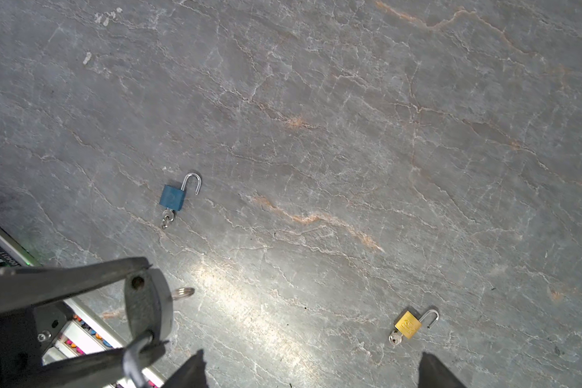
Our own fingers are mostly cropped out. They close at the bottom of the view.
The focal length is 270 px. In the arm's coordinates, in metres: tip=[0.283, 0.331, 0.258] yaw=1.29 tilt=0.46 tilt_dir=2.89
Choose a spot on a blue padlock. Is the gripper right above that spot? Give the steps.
Blue padlock: at (172, 199)
Where the gripper would land: (311, 258)
Error right in the image ≈ -0.171 m
Error up in the image ≈ 0.070 m
Image right, in the arm's axes = (cos(yaw), sin(yaw)) = (cos(1.29), sin(1.29)) = (0.277, 0.961)
Image up, in the arm's axes = (-sin(yaw), cos(yaw)) = (-0.961, 0.277)
Move = error right × image right + error up × image up = -0.171 × (0.277, 0.961) + 0.070 × (-0.961, 0.277) = (-0.115, -0.145) m
Goal = tip + move = (0.283, 0.331) + (-0.115, -0.145) = (0.168, 0.186) m
Distance to move = √((-0.115)² + (-0.145)²) = 0.185 m
Lined up (within 0.02 m)? 0.185 ≥ 0.02, so no
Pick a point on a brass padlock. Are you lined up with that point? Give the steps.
Brass padlock: at (407, 326)
Where the gripper would land: (311, 258)
Error right in the image ≈ 0.117 m
Error up in the image ≈ -0.077 m
Image right, in the arm's axes = (cos(yaw), sin(yaw)) = (cos(1.29), sin(1.29)) = (0.277, 0.961)
Image up, in the arm's axes = (-sin(yaw), cos(yaw)) = (-0.961, 0.277)
Move = error right × image right + error up × image up = 0.117 × (0.277, 0.961) + (-0.077) × (-0.961, 0.277) = (0.106, 0.091) m
Goal = tip + move = (0.283, 0.331) + (0.106, 0.091) = (0.389, 0.422) m
Distance to move = √(0.106² + 0.091²) = 0.140 m
Lined up (within 0.02 m)? 0.140 ≥ 0.02, so no
